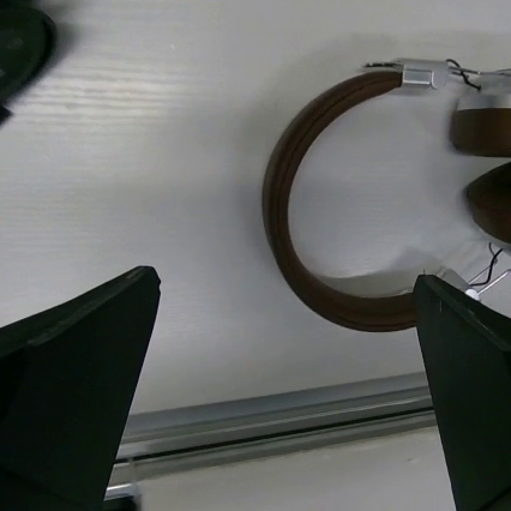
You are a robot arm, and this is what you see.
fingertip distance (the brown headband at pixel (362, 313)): 14.8 cm.
